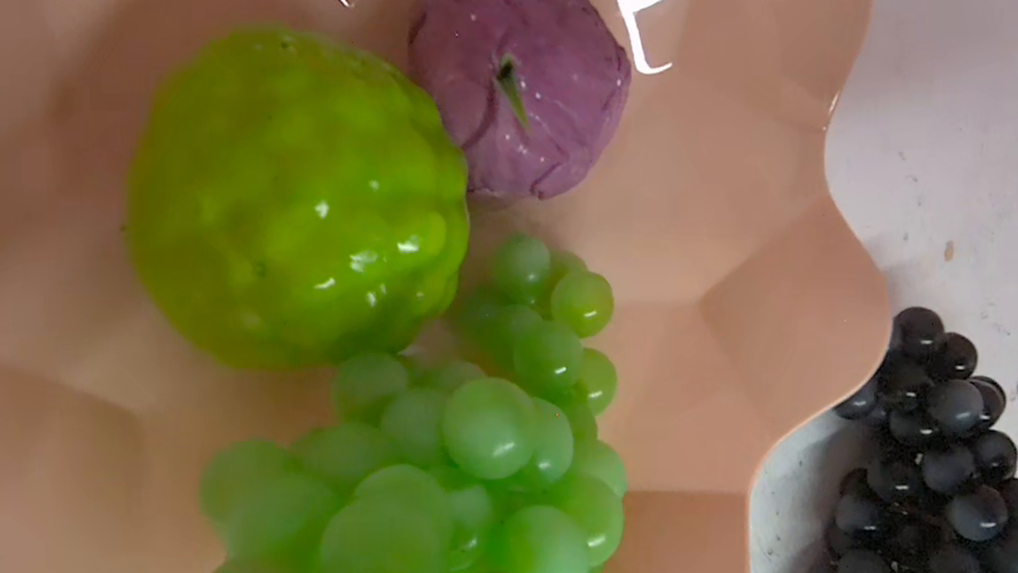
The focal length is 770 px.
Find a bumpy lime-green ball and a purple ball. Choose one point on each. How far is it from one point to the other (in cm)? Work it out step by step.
Bumpy lime-green ball: pixel (297, 216), depth ≈ 15.1 cm
Purple ball: pixel (518, 63), depth ≈ 18.2 cm
Gap across the image ≈ 5.9 cm
Depth gap = 18.2 - 15.1 = 3.1 cm
Straight-line distance = sqrt(gap across the image^2 + depth gap^2) = sqrt(5.9^2 + 3.1^2) = 6.7 cm
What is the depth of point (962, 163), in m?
0.329
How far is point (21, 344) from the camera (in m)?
0.167
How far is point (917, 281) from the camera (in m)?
0.325
